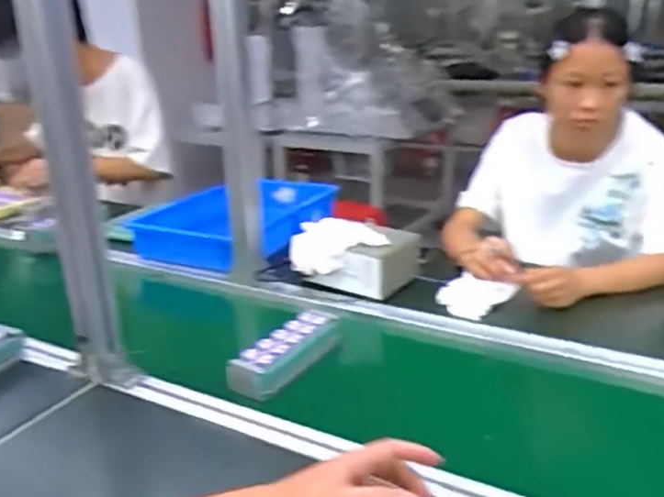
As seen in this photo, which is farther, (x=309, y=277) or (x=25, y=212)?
(x=25, y=212)

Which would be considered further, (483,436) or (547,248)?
(547,248)

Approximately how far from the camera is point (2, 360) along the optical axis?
842mm

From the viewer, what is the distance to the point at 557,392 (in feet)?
3.06

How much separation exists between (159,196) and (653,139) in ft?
3.87

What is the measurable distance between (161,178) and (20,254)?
1.408ft

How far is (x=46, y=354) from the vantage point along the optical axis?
873 mm

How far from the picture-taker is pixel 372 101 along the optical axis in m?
2.82

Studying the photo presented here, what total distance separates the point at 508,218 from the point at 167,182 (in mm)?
878

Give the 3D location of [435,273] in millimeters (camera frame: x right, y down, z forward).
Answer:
(194, 47, 1180)

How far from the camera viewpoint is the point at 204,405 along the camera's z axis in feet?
2.55

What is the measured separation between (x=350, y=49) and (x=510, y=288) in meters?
2.00

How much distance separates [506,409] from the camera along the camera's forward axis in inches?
39.21

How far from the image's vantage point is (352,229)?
1089mm

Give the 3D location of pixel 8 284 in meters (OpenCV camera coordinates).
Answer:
(-0.685, 0.077, 1.329)

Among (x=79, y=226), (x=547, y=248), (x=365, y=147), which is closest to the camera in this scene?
(x=79, y=226)

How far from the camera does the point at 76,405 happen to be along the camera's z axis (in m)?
0.79

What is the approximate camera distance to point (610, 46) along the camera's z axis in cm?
104.2

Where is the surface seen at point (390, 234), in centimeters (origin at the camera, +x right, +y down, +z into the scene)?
(10.4, -2.5, 111.7)

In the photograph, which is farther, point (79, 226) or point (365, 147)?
point (365, 147)

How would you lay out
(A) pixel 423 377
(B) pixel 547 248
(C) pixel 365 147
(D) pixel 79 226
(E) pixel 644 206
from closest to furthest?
(D) pixel 79 226
(A) pixel 423 377
(E) pixel 644 206
(B) pixel 547 248
(C) pixel 365 147

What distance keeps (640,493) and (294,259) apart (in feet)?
2.12

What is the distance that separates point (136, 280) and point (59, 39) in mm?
620
